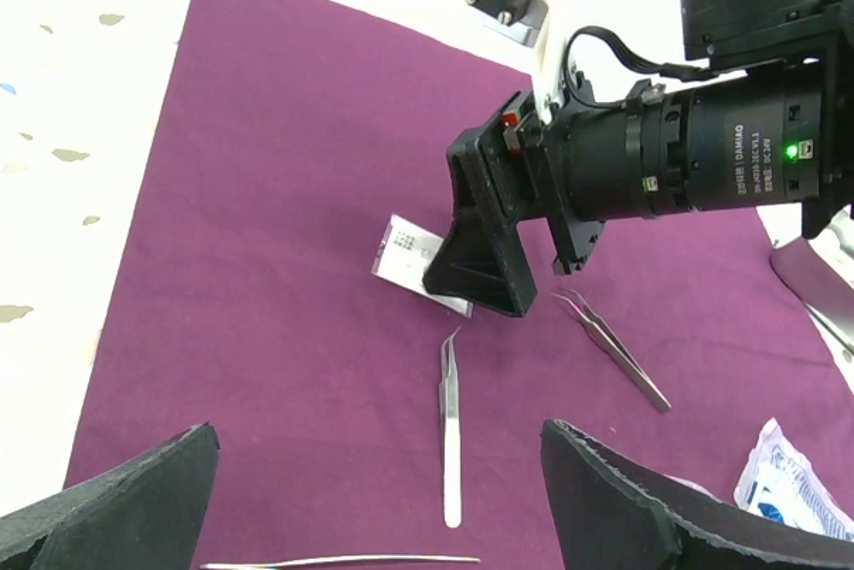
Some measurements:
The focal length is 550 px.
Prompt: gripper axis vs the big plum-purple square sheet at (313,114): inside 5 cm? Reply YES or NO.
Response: NO

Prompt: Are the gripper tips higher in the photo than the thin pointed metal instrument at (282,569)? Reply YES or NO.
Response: YES

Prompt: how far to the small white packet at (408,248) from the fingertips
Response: 0.236 m

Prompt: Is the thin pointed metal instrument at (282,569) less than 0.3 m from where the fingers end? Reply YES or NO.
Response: YES

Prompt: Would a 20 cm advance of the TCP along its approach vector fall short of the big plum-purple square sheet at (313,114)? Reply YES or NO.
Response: YES

